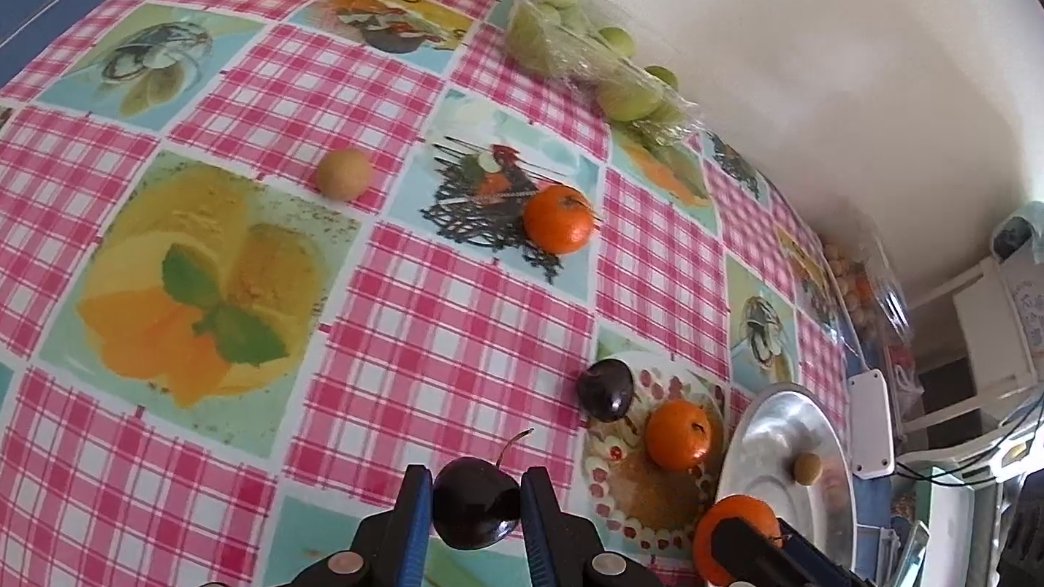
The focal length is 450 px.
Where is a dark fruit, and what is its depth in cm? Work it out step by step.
Position in the image: (607, 385)
Opposite edges: (600, 360), (612, 421)
Span in the image = √((612 − 600)² + (421 − 360)²) = 62 px
Real span ≈ 2.9 cm
Depth = focal length × real span / span in the image = 450 × 2.9 / 62 = 21.0 cm
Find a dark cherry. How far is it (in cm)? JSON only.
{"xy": [477, 496], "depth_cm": 11.7}
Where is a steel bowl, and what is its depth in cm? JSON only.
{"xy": [785, 424], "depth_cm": 27.5}
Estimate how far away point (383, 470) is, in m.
0.167
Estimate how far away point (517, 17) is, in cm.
25.3
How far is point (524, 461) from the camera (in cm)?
19.3
